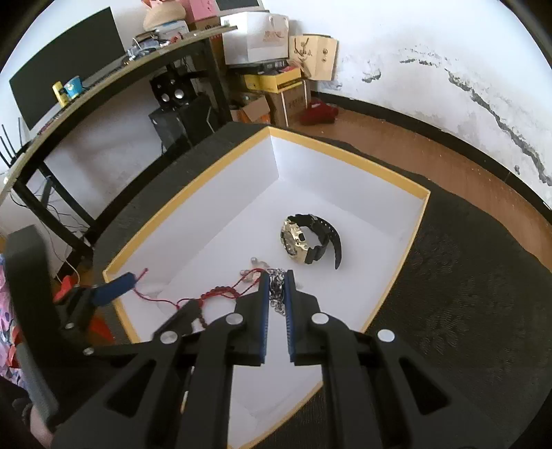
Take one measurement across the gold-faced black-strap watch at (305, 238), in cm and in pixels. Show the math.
Physical size ≈ 7.9 cm
Endpoints: (280, 234), (340, 244)
Apparent size = √((340 - 280)² + (244 - 234)²) = 61 px
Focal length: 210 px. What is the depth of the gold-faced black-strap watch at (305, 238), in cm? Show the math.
Depth = focal length × physical size / apparent size = 210 × 7.9 / 61 = 27.2 cm
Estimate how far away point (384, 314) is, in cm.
22.3
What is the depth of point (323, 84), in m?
1.335
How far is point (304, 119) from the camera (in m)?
1.289
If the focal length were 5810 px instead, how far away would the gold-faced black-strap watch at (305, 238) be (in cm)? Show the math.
Depth = focal length × physical size / apparent size = 5810 × 7.9 / 61 = 752.4 cm
